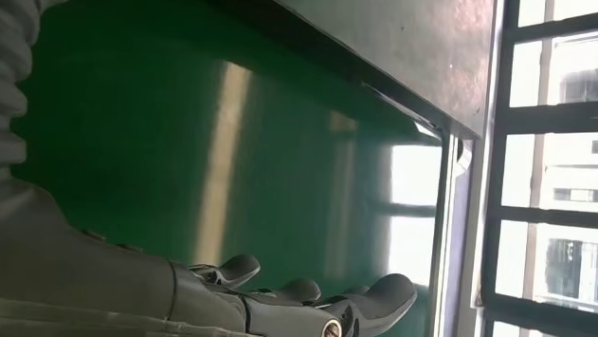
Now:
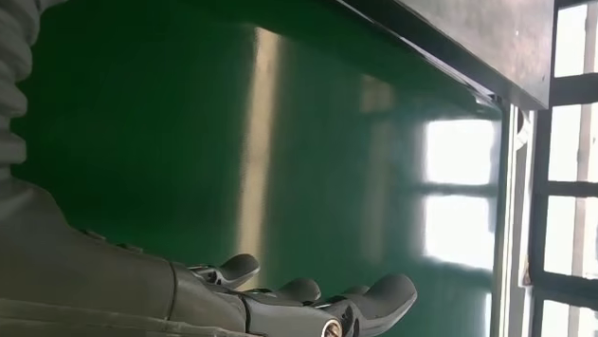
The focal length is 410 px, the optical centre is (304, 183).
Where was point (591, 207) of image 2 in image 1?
[542, 232]
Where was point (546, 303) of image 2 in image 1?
[496, 324]
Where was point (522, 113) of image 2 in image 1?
[462, 142]
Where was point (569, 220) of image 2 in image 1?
[521, 244]
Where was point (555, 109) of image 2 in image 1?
[510, 137]
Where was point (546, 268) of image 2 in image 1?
[497, 290]
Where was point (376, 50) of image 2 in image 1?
[308, 76]
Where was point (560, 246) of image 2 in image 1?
[511, 269]
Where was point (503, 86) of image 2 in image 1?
[441, 116]
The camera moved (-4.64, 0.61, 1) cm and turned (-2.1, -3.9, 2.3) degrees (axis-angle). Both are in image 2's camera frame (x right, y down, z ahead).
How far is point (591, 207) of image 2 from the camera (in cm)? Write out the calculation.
In image 1: (542, 232)
Lens distortion: small
With the camera's turn undone = (542, 232) rotated by (2.1, 3.9, -2.3) degrees = (582, 208)
Disparity in x = 582 - 591 = -9 px, too small to triangulate
Estimated depth ~ 242.8 cm
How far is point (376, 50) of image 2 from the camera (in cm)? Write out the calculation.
In image 1: (308, 76)
Lens distortion: small
With the camera's turn undone = (308, 76) rotated by (2.1, 3.9, -2.3) degrees = (331, 59)
Disparity in x = 331 - 376 = -45 px
Pixels from centre = 331 - 304 = 27 px
Depth = (focal length * move right - pixels from centre * move ahead) / disparity = (410 * (-4.64) - 27 * 1) / (-45) = (-1902.4 - 27) / (-45) = -1929.4 / (-45) = 42.9 cm
